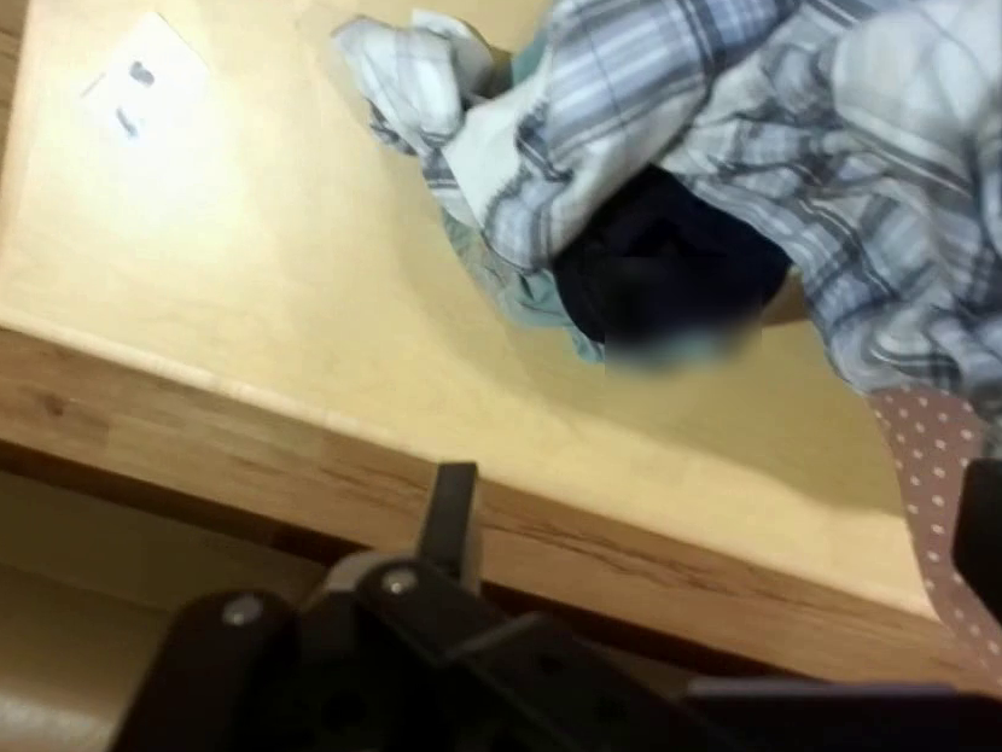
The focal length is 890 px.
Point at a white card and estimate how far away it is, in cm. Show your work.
Position in the image: (143, 95)
Endpoints: (107, 132), (186, 43)
Size in pixels = √((186 − 107)² + (132 − 43)²) = 119 px
Actual size ≈ 8.8 cm
Depth = focal length × actual size / size in pixels = 890 × 8.8 / 119 = 65.8 cm
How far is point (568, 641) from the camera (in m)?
0.095
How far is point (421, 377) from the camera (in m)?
0.683
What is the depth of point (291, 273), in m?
0.669
